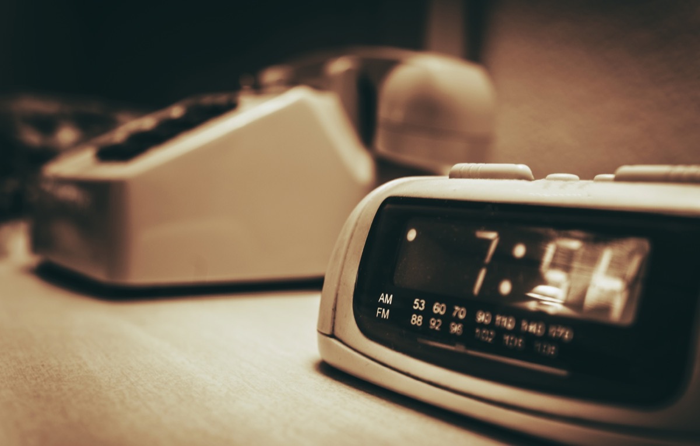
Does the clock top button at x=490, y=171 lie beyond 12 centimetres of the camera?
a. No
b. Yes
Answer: b.
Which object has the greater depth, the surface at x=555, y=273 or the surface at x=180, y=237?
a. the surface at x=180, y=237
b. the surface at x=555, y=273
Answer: a.
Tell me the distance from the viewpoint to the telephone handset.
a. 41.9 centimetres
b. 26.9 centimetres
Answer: a.
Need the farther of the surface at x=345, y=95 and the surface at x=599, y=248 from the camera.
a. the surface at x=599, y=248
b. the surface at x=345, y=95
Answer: b.
